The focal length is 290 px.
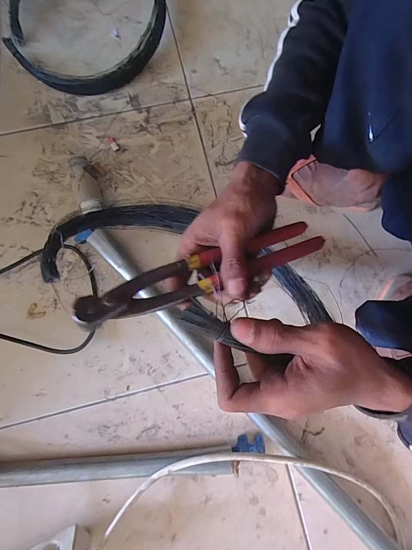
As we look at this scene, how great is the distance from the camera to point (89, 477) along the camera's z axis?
422mm

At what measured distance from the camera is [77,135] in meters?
0.514

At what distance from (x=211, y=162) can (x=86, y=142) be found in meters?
0.225

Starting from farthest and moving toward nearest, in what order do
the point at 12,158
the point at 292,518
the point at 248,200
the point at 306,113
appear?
the point at 12,158
the point at 292,518
the point at 306,113
the point at 248,200

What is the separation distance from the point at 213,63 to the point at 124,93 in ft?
0.615

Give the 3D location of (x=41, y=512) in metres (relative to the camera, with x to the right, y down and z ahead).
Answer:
(-0.238, 0.345, 0.437)

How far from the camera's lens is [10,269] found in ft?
1.569

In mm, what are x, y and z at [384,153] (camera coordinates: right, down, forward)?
(169, -115, 265)

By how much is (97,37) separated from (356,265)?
0.633 m

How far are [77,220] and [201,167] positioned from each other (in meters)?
0.249

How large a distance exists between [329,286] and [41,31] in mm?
687

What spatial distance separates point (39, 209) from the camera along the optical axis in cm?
49.7

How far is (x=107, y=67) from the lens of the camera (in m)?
0.529

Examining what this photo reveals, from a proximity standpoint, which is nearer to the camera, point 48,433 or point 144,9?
point 48,433

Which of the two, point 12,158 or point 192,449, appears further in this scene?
point 12,158

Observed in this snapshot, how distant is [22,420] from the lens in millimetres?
455

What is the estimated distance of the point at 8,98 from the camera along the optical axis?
0.509 meters

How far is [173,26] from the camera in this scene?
547mm

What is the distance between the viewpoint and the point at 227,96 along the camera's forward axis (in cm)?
54.9

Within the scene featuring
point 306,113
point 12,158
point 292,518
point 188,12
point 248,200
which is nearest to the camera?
point 248,200

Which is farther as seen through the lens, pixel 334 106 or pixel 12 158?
pixel 12 158

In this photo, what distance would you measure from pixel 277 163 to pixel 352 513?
1.624 ft

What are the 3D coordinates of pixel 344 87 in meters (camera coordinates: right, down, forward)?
(0.113, -0.152, 0.228)
